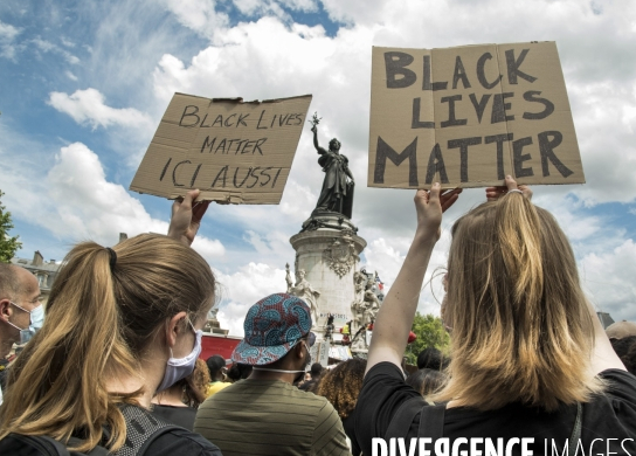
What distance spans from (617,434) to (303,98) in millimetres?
3351

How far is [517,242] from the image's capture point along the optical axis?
1.64 meters

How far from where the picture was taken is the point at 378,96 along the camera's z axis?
11.5 feet

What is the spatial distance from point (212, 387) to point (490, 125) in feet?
12.1

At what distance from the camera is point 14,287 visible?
3769mm

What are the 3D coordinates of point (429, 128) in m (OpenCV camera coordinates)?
(0.70, -0.63, 3.44)

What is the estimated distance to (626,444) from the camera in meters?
1.45

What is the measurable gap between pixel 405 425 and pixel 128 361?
854 mm

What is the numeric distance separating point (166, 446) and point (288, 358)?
1583 millimetres

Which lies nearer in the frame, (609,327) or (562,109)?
(562,109)

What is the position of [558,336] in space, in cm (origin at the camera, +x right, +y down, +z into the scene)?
(67, 30, 152)

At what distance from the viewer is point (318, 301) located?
21189 mm

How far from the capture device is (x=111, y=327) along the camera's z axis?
166 centimetres

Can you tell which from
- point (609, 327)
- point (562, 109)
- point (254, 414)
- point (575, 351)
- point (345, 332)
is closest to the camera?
point (575, 351)

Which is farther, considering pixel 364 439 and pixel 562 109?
pixel 562 109

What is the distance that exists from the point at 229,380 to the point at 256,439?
5274 mm

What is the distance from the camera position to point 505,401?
1.51m

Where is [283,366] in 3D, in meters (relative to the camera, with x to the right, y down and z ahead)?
(-0.19, 0.76, 3.03)

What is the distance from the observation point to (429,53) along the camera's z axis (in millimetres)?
3685

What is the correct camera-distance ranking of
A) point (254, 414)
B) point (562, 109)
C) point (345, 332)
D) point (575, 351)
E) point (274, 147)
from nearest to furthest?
point (575, 351)
point (254, 414)
point (562, 109)
point (274, 147)
point (345, 332)

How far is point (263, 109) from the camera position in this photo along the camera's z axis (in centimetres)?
430

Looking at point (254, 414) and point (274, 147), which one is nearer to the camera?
point (254, 414)

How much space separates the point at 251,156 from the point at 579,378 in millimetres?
3037
